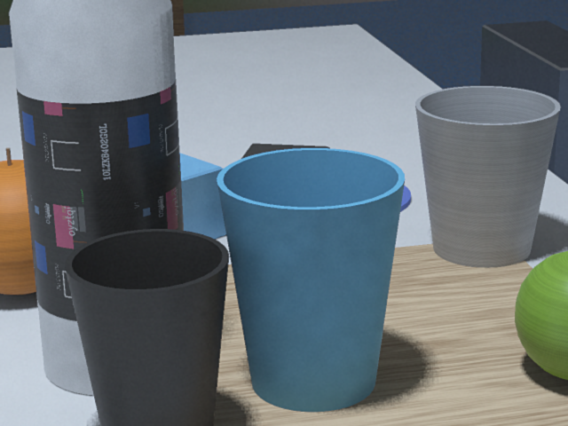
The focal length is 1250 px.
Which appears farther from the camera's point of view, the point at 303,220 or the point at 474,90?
the point at 474,90

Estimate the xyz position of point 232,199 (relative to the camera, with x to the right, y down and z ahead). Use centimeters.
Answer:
(-2.3, -0.6, 57.0)

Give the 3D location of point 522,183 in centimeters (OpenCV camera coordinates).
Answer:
(14.0, -1.8, 73.9)

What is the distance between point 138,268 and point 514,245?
26.9 cm

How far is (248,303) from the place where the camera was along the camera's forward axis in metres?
0.593

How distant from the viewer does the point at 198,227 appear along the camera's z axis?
2.633 ft

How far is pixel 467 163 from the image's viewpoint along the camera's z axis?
73.2 centimetres

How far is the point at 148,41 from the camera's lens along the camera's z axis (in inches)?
22.54

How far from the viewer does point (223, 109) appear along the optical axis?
1.104 metres

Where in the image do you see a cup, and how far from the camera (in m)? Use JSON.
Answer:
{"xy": [485, 170], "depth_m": 0.731}

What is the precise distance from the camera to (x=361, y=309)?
1.918ft

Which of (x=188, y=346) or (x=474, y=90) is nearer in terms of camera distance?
(x=188, y=346)

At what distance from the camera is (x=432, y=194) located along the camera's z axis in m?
0.763

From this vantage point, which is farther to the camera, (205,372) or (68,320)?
(68,320)

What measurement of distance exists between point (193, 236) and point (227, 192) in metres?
0.026

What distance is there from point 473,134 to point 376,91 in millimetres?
433

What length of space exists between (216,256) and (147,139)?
66 millimetres

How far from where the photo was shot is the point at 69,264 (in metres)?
0.550
